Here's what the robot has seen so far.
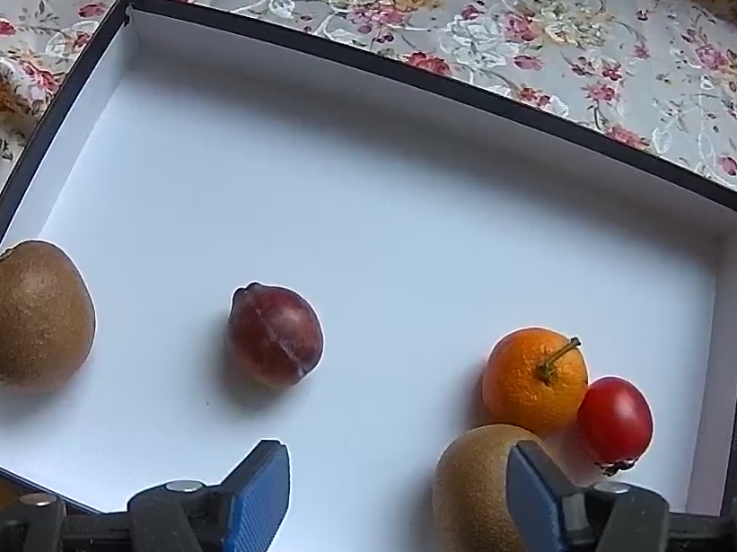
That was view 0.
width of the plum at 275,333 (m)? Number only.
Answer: 0.037
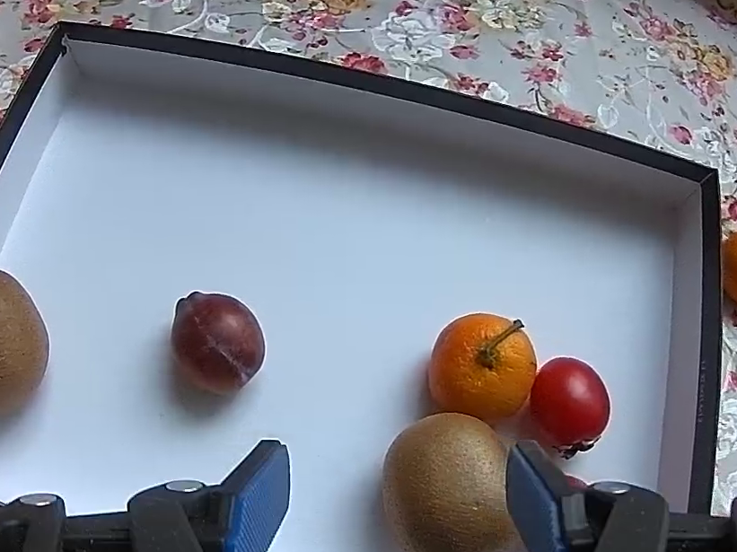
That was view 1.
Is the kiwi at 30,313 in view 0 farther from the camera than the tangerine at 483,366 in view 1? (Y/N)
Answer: N
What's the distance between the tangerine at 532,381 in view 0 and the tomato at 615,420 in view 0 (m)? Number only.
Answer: 0.041
